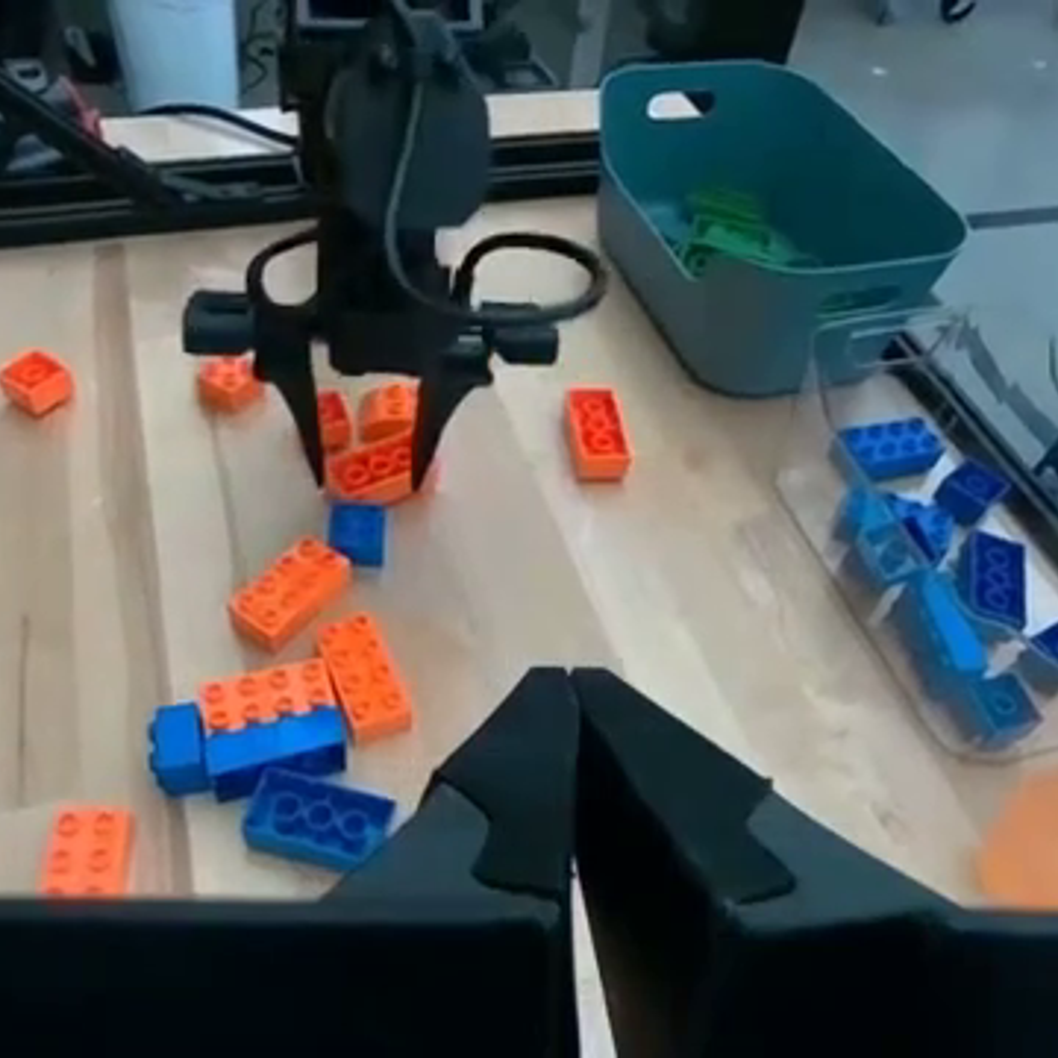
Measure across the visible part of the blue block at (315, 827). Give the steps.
True span ≈ 3.4 cm
Opposite edges: (307, 860), (327, 783)
Span in pixels = sqrt((327 - 307)^2 + (860 - 783)^2) = 80 px
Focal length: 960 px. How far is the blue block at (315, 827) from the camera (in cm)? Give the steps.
Depth = focal length * true span / span in pixels = 960 * 3.4 / 80 = 40.8 cm
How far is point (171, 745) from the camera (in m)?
0.44
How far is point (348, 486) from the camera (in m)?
0.56
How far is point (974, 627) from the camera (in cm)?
50.3
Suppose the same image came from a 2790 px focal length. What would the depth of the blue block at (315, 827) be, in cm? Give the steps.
Depth = focal length * true span / span in pixels = 2790 * 3.4 / 80 = 118.6 cm
